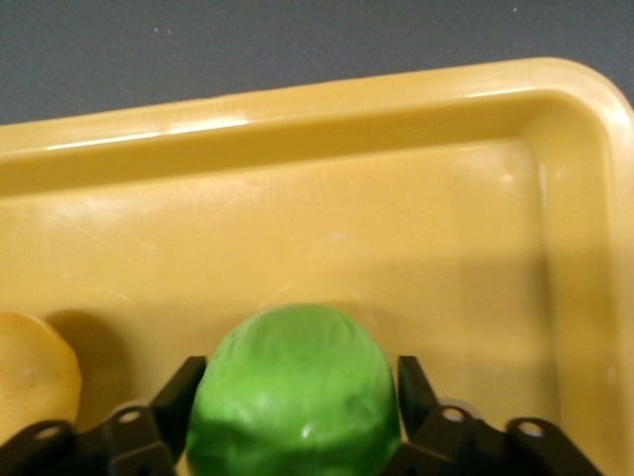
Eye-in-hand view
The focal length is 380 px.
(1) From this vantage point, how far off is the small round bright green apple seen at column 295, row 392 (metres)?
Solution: Approx. 0.113 m.
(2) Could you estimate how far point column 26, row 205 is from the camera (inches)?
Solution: Approx. 7.2 in.
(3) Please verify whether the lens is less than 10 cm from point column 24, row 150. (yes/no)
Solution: No.
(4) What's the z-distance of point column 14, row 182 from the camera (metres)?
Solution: Approx. 0.176 m.
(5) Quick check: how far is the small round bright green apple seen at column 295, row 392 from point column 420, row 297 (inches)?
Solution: Approx. 3.3 in.
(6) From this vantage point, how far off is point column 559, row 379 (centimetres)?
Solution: Approx. 17.0 cm.
